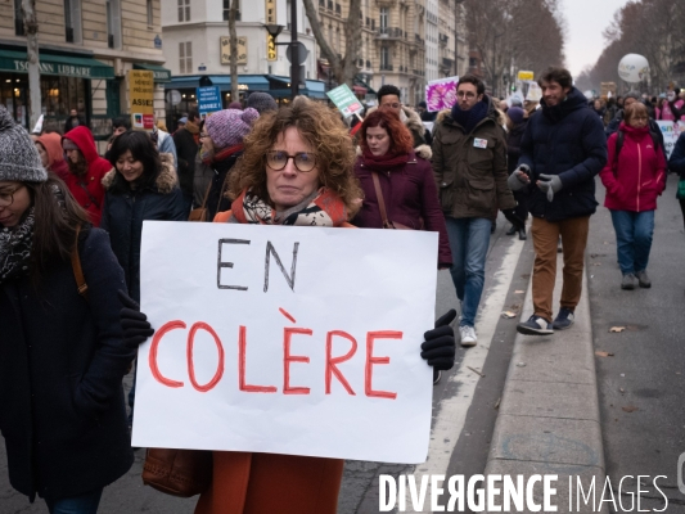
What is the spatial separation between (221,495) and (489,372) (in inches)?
153

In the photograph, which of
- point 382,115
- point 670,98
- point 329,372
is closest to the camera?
point 329,372

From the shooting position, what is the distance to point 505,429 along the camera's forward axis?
4613 mm

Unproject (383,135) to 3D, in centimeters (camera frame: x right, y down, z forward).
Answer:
(25, -75, 536)

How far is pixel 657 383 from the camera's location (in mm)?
5770

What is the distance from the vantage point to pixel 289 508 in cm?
246

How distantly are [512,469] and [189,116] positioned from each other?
34.7ft

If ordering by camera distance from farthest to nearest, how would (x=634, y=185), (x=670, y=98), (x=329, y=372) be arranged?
(x=670, y=98) → (x=634, y=185) → (x=329, y=372)

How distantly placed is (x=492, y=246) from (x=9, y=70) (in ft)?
57.5

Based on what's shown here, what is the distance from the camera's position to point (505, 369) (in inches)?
241

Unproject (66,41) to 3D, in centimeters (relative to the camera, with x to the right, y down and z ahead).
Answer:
(-944, -735, 2961)

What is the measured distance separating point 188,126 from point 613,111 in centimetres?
1835

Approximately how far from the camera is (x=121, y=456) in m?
2.81

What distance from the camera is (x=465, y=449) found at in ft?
15.4

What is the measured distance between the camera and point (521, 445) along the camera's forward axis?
173 inches

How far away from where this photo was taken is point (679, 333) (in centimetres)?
702

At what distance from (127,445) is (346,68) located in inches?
947

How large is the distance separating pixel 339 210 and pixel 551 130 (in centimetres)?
444

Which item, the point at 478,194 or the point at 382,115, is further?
the point at 478,194

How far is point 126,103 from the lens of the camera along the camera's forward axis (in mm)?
33270

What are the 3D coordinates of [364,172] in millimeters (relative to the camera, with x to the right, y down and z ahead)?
(137, -529, 5480)

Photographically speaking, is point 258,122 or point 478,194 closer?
point 258,122
